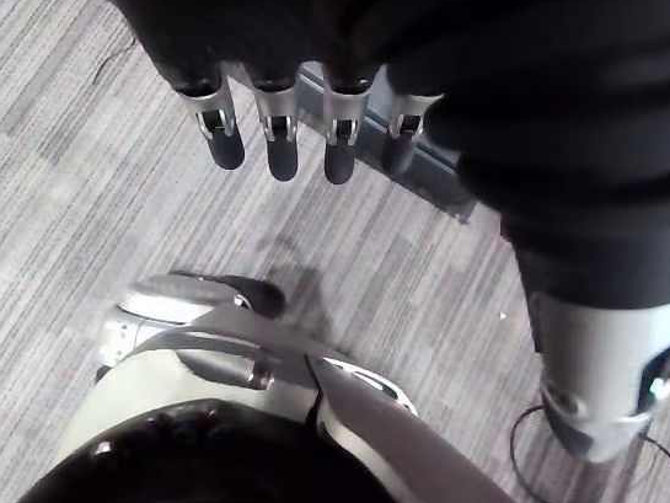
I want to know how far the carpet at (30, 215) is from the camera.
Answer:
52.1 cm
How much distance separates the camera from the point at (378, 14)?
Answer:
6.2 cm
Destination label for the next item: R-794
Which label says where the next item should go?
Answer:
R-794
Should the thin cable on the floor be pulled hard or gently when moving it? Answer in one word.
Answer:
Gently
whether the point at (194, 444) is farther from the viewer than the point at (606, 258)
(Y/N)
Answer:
Y
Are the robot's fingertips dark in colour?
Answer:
Yes, the fingertips are black.
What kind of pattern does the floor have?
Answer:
Thin streaky stripes
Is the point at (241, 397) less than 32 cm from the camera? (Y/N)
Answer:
Y
